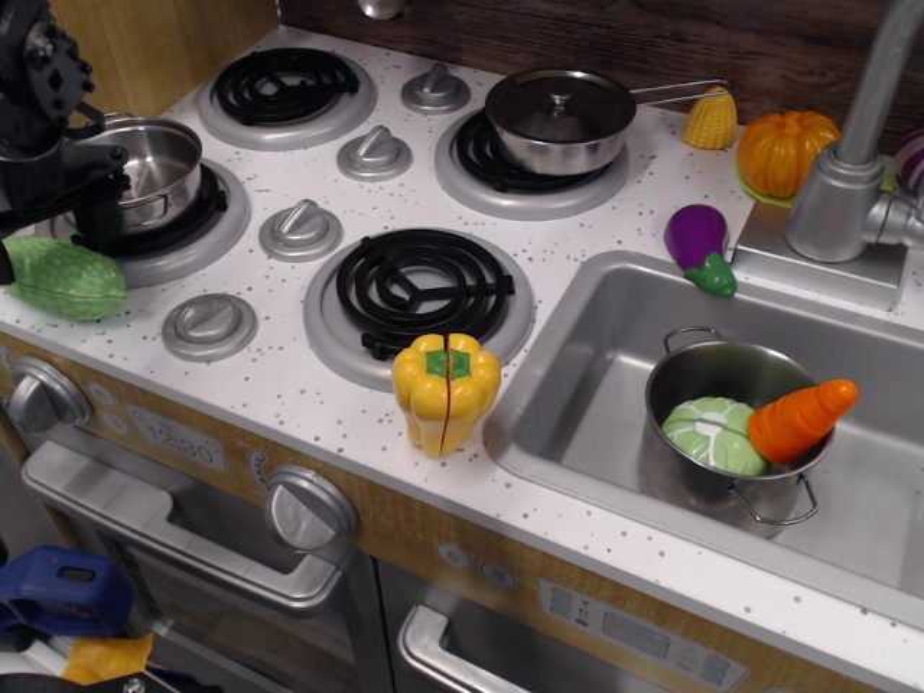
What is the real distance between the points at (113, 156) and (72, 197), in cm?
3.0
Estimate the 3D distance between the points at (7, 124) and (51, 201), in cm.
6.4
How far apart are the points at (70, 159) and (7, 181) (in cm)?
4.6
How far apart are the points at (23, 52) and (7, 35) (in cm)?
1.3
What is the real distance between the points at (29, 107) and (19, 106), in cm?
0.7
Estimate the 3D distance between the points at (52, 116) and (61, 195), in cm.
7.0
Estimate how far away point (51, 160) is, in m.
0.414
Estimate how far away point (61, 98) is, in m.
0.380
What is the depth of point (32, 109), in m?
0.376
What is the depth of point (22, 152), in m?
0.392
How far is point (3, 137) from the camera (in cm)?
38.8
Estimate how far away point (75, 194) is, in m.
0.461
